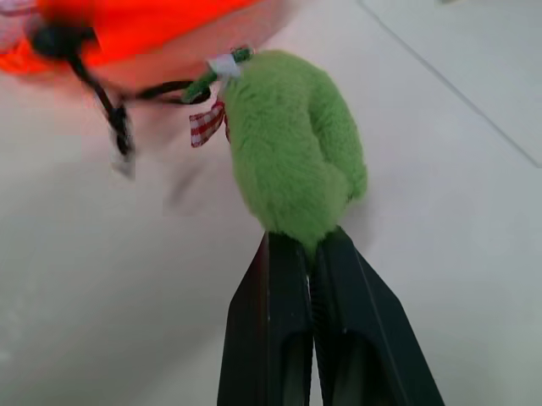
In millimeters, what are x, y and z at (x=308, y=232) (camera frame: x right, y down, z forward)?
(9, 7, 76)

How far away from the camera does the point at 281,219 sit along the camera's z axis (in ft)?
0.250

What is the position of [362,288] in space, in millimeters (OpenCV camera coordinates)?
(19, 17, 67)

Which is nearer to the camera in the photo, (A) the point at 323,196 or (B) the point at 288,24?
(A) the point at 323,196

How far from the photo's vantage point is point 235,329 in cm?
6.3

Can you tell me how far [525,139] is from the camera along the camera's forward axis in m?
0.240

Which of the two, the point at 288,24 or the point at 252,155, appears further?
the point at 288,24

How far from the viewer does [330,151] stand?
0.102 metres

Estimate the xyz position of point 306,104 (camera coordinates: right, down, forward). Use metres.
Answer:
(0.011, -0.028, 0.093)

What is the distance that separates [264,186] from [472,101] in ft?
0.776

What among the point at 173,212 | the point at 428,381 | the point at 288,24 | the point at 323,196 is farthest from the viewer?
the point at 288,24

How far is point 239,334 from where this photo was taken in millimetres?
62

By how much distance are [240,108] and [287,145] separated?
0.67 inches

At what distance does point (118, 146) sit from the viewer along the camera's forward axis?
0.500ft

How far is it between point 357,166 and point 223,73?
0.051 m

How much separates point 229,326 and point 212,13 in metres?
0.180

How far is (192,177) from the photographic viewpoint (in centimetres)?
15.6

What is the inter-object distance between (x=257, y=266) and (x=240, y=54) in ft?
0.222

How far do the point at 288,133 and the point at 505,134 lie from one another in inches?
9.04

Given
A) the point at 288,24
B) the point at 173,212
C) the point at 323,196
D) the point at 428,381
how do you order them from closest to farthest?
the point at 428,381, the point at 323,196, the point at 173,212, the point at 288,24

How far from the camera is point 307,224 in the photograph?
0.248 ft

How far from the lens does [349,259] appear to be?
72mm
